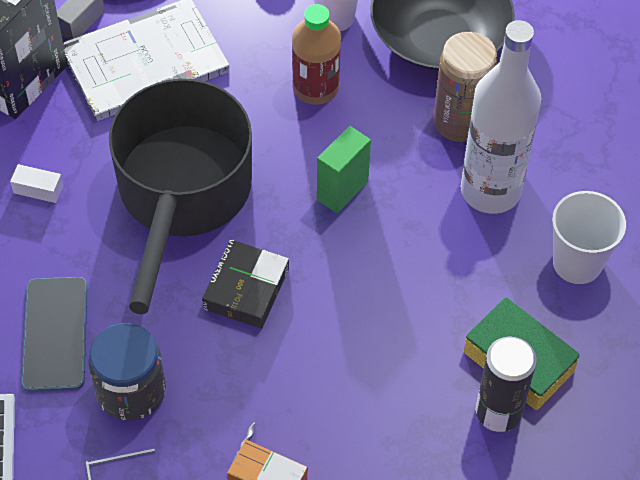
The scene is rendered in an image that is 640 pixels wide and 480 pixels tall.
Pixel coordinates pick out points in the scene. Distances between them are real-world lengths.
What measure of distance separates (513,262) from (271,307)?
29.7 centimetres

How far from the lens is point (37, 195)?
193.2 cm

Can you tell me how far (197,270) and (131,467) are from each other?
0.263m

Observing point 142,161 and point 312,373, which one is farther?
point 142,161

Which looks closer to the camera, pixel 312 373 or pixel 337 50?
pixel 312 373

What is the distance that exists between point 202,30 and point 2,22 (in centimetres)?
29.3

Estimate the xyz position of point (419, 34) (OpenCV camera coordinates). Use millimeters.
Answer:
(131, -271, 2078)

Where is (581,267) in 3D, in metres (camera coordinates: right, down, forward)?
(0.304, 0.032, 1.837)

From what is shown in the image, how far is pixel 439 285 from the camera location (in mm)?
1879

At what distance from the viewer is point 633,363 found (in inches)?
71.87

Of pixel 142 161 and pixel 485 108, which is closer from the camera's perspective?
pixel 485 108

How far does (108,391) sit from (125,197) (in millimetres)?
283

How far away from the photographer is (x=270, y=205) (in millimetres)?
1937

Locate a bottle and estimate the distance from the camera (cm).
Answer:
(502,127), 178.5 cm

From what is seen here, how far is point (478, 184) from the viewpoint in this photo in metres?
1.893

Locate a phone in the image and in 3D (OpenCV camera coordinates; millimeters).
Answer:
(54, 334), at (-308, 110, 1829)

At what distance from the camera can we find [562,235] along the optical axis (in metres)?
1.887

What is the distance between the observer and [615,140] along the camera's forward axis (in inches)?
78.54

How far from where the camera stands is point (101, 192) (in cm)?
194.5
